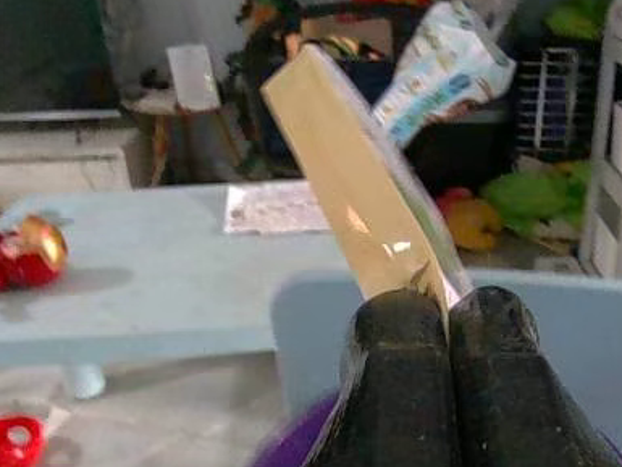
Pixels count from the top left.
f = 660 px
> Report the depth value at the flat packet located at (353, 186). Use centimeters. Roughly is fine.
14 centimeters
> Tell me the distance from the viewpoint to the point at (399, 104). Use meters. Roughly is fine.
1.43 meters
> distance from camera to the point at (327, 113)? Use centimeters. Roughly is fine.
15 centimeters
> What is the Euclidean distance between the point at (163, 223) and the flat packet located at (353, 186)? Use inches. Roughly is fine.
40 inches
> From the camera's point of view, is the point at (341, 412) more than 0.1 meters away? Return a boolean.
false
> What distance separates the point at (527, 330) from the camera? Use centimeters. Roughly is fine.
8 centimeters
